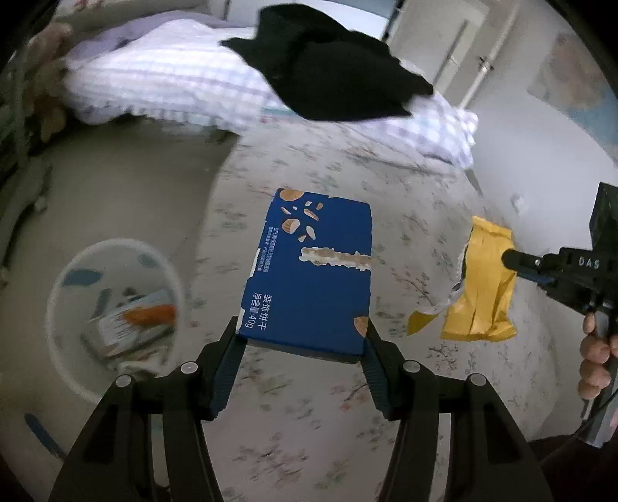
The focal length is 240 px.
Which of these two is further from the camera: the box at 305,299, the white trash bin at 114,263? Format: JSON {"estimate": "white trash bin"}
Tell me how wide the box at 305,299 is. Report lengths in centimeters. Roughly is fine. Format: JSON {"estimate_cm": 6}
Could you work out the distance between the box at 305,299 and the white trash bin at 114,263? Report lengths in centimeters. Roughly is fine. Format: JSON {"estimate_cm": 27}
